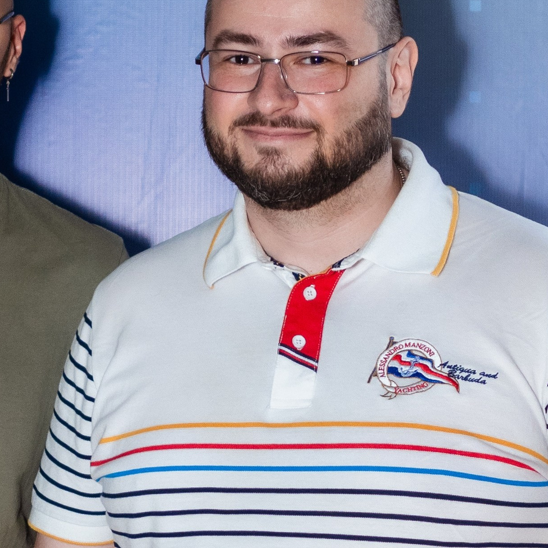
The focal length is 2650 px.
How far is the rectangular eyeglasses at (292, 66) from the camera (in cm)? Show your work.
Endpoints: (200, 53), (387, 52)
Real size ≈ 15.9 cm
Apparent size = √((387 − 200)² + (53 − 52)²) = 187 px
Distance from the camera = focal length × real size ÷ apparent size = 2650 × 15.9 ÷ 187 = 225.3 cm
